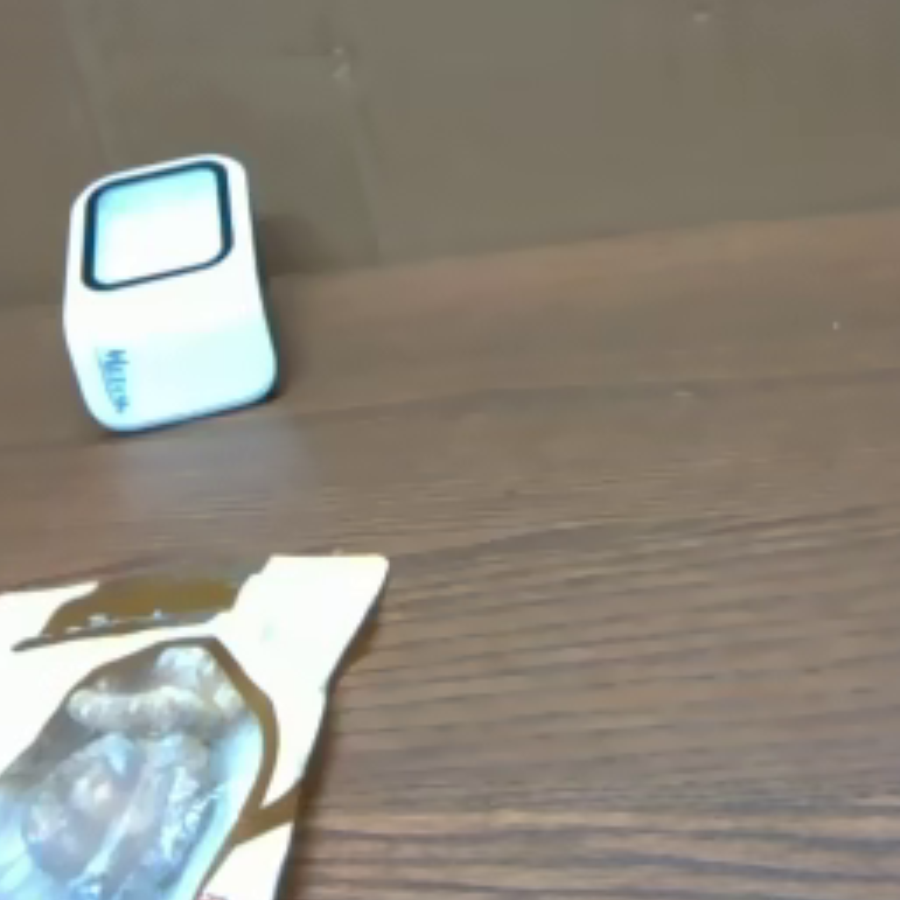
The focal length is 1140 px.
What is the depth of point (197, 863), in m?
0.286
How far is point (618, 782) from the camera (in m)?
0.309
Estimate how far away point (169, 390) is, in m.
0.527
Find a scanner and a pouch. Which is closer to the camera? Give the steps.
Scanner: pixel (176, 292), depth ~ 52.0 cm
Pouch: pixel (159, 712), depth ~ 32.7 cm
Depths: 32.7 < 52.0
Closer to the camera: pouch
